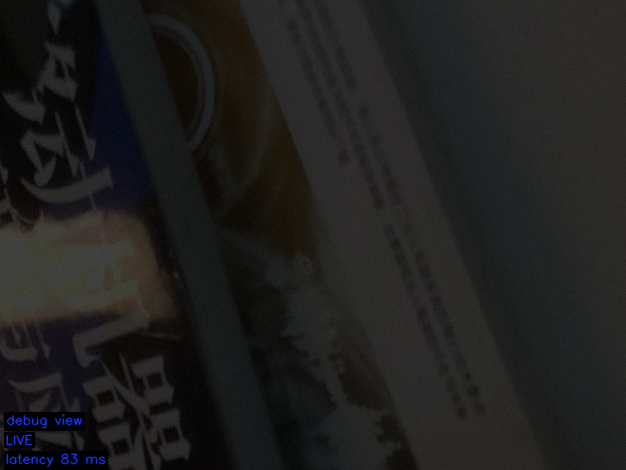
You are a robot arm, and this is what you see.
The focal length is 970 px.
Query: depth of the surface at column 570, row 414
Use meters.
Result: about 0.210 metres
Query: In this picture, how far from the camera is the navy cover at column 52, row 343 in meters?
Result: about 0.256 metres
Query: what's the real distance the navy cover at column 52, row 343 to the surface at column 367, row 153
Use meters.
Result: about 0.103 metres
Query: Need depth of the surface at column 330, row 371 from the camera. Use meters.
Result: about 0.223 metres
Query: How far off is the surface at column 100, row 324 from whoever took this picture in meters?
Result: about 0.245 metres
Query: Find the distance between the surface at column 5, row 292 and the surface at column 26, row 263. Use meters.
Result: about 0.013 metres
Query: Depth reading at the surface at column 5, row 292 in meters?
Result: about 0.265 metres
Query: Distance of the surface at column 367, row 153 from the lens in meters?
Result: about 0.212 metres
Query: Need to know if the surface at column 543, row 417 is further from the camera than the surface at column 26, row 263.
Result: no
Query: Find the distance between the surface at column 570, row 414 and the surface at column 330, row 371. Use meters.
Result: about 0.054 metres
